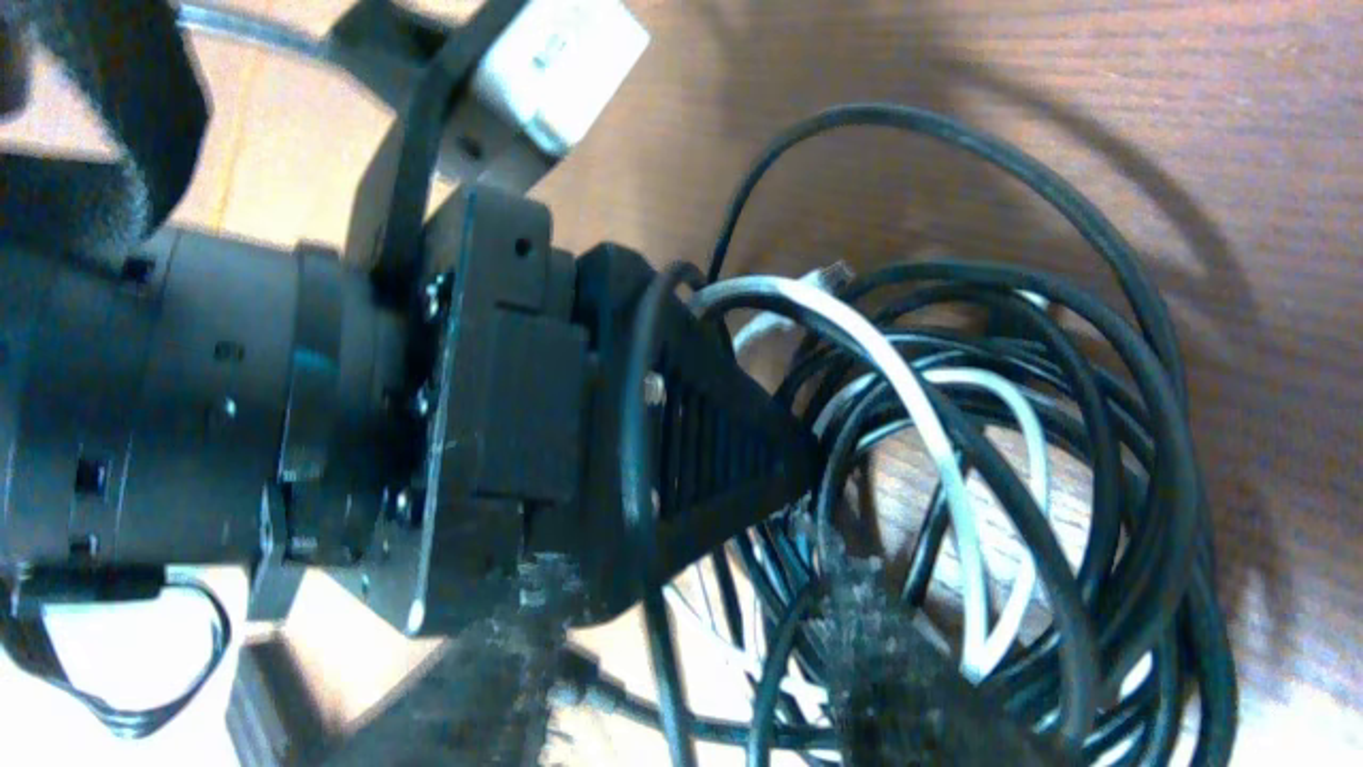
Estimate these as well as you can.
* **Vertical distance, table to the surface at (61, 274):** 0.15 m.
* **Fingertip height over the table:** 0.09 m.
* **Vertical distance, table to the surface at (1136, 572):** 0.03 m.
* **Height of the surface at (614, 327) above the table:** 0.09 m.
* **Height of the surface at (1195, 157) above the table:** 0.00 m.
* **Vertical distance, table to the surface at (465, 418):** 0.11 m.
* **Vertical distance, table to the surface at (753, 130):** 0.00 m.
